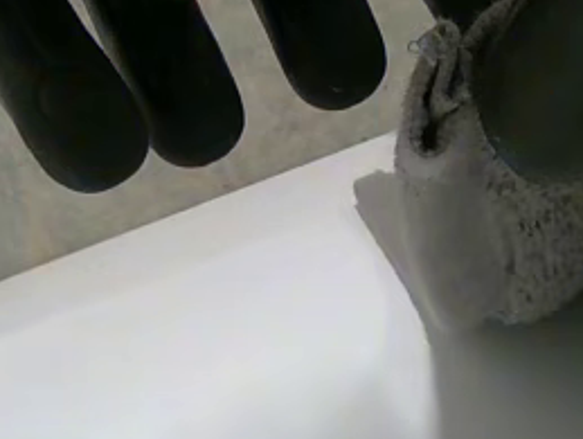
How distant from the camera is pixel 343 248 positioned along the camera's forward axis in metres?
0.443

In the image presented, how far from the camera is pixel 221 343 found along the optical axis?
0.383 m

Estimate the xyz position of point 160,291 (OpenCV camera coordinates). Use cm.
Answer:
(-7.0, 3.8, 48.6)

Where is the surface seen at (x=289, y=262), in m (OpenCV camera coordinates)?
(-0.001, 0.021, 0.456)

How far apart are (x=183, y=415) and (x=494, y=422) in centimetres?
12.9

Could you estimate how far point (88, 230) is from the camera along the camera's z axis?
26.00 inches

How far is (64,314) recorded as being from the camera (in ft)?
1.704

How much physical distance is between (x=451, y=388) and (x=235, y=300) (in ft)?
0.571

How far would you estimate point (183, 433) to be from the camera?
31.8 centimetres

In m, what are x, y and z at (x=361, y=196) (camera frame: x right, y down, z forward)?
(0.039, -0.013, 0.495)

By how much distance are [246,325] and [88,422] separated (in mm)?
77

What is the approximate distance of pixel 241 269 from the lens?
0.473 metres

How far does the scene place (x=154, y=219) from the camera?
66.2 cm

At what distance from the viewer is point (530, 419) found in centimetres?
24.2

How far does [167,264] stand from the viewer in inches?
21.18
